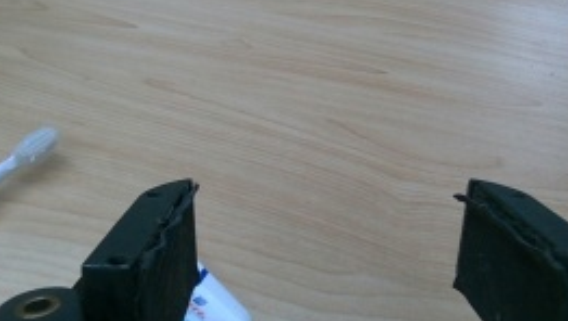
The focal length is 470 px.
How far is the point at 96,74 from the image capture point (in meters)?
0.298

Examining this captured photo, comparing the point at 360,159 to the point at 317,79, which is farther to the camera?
the point at 317,79

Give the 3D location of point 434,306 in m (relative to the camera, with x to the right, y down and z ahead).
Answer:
(0.064, 0.063, 0.198)

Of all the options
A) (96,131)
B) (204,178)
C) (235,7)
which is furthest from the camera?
(235,7)

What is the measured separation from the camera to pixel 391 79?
1.007 feet

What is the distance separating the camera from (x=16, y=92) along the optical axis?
0.283m

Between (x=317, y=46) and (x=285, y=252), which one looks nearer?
(x=285, y=252)

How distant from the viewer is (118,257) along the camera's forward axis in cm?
7.0

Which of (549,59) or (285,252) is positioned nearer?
(285,252)

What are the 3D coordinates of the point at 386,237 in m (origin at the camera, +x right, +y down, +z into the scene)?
(0.049, 0.036, 0.221)

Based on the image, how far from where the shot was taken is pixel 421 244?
0.220 m

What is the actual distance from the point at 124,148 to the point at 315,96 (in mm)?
116

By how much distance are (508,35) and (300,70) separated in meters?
0.164

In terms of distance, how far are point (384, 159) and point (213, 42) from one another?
14.9cm

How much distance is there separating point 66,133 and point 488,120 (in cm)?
24.4

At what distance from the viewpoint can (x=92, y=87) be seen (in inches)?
11.38

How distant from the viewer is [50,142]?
0.788 ft

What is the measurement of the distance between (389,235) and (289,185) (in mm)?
56

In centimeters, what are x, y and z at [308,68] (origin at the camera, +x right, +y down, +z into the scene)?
(1.6, -6.0, 31.1)

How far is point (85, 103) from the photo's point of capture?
0.279 m

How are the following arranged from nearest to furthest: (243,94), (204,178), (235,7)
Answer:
(204,178), (243,94), (235,7)

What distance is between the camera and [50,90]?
28.6 cm

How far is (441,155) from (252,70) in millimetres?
129
